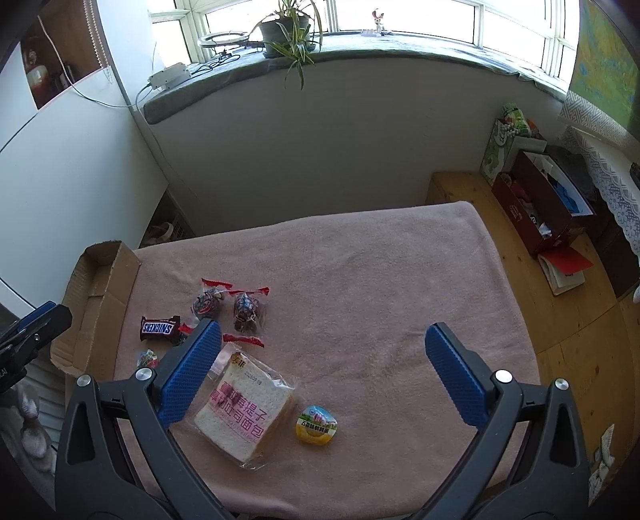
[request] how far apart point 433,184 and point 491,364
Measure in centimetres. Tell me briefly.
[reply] Close to 73.1 cm.
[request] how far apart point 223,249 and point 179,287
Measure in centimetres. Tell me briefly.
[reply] Close to 9.5 cm.
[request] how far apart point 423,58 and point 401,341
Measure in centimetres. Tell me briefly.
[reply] Close to 68.0 cm.
